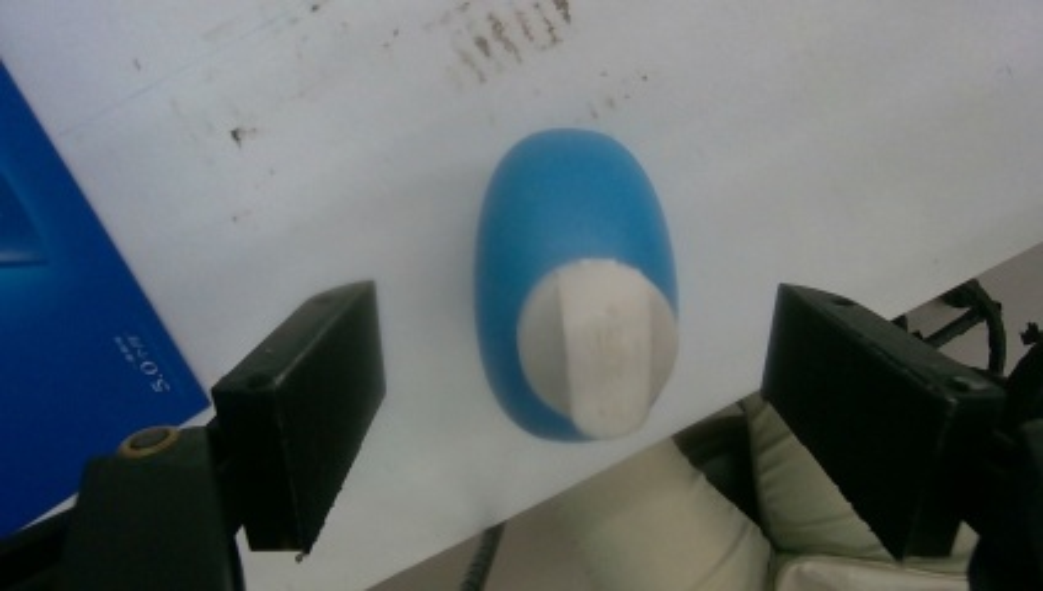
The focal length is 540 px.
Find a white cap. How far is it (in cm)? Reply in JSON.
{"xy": [596, 323], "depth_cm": 10.2}
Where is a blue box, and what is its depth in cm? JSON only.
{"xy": [99, 382], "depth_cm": 23.1}
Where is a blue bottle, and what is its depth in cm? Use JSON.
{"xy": [574, 262], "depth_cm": 11.3}
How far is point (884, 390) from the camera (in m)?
0.074
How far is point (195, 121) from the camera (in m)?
0.272
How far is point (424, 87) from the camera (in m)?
0.276
